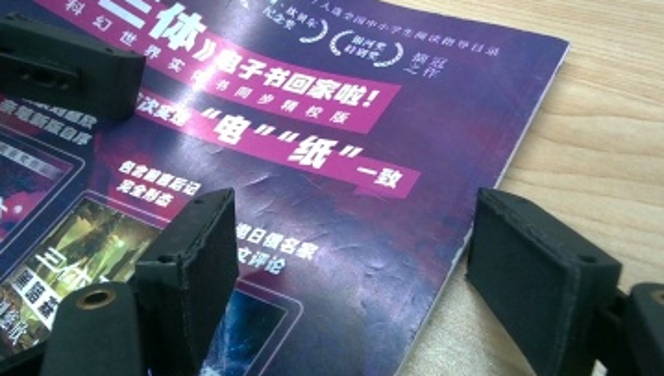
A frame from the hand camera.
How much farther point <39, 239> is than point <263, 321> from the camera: 2.7 centimetres.
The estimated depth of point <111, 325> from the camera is 5.8 centimetres.
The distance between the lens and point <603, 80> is 13.1 centimetres.
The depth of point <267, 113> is 13.8 centimetres.
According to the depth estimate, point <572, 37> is 14.4 centimetres from the camera.
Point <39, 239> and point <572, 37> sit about 19.3 centimetres from each other.
